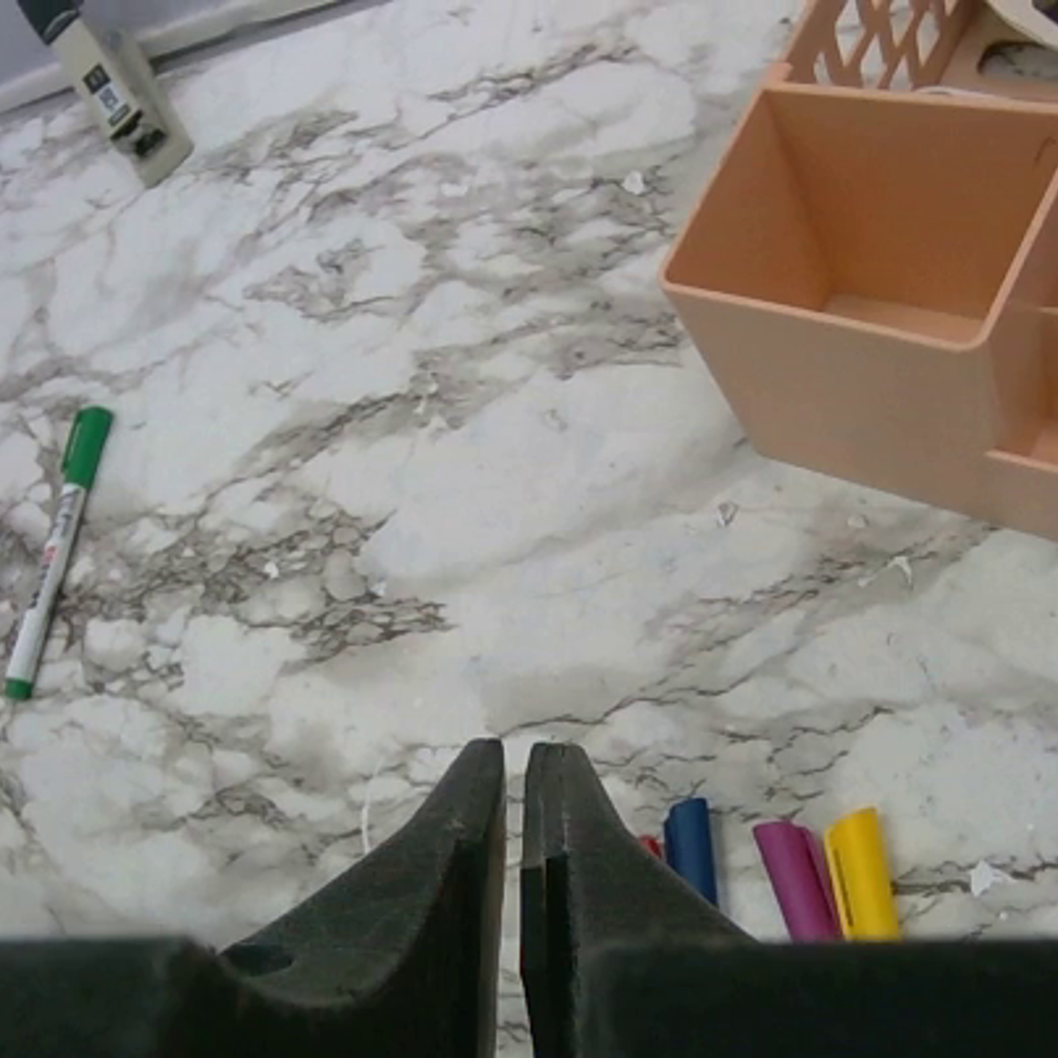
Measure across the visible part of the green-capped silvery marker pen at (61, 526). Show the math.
Physical size ≈ 13.8 cm
Endpoints: (11, 696), (97, 409)
Size in the image = √((97 − 11)² + (696 − 409)²) = 300 px
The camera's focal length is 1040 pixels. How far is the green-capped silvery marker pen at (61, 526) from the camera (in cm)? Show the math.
Distance from the camera = focal length × physical size / size in the image = 1040 × 13.8 / 300 = 47.8 cm
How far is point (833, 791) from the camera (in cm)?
28.6
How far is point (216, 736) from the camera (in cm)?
39.0
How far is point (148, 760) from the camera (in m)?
0.401
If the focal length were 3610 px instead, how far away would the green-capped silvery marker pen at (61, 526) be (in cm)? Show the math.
Distance from the camera = focal length × physical size / size in the image = 3610 × 13.8 / 300 = 166.1 cm
